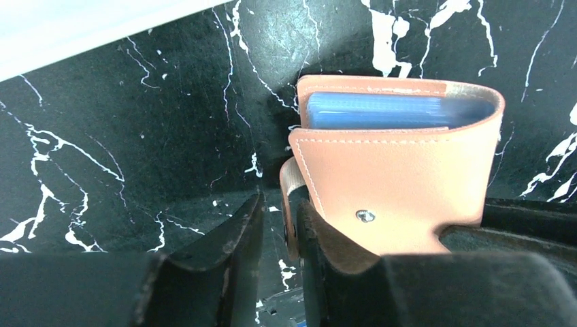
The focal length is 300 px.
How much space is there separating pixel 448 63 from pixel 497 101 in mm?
51

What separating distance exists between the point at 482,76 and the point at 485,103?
64 millimetres

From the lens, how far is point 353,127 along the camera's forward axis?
0.381 ft

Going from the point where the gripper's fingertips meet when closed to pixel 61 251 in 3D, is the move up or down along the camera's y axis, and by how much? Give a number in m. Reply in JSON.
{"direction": "down", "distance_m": 0.027}

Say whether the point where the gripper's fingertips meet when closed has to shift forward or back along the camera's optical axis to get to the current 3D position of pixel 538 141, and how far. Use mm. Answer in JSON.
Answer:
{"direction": "forward", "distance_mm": 48}

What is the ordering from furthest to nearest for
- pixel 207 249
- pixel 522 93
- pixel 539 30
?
1. pixel 522 93
2. pixel 539 30
3. pixel 207 249

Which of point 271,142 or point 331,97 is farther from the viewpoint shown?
point 271,142

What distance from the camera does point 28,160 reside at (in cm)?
12.1

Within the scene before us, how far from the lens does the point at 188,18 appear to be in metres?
0.104

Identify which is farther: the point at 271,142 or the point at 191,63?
the point at 271,142

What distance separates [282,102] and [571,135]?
21.3 cm

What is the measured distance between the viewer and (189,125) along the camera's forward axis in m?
0.129

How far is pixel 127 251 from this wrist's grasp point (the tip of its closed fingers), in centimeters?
9.2

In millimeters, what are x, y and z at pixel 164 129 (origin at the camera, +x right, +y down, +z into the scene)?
(-52, -16, 128)

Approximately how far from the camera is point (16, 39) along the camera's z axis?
0.309ft

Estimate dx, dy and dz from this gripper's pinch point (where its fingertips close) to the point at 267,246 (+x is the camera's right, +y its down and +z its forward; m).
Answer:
(-0.008, 0.035, 0.044)

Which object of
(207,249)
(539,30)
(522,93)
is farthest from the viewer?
(522,93)

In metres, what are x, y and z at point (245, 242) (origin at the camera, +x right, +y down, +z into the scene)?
(-0.011, 0.022, 0.087)

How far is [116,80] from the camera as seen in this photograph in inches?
4.37

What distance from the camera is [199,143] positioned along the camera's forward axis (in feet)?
0.446

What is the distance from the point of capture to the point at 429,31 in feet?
0.426

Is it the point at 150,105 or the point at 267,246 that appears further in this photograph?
the point at 267,246

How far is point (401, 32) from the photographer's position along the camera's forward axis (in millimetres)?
127

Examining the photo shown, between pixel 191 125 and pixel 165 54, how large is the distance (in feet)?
0.103

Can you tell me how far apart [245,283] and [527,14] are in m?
0.172

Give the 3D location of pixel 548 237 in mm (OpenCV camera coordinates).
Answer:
(104, 28, 114)
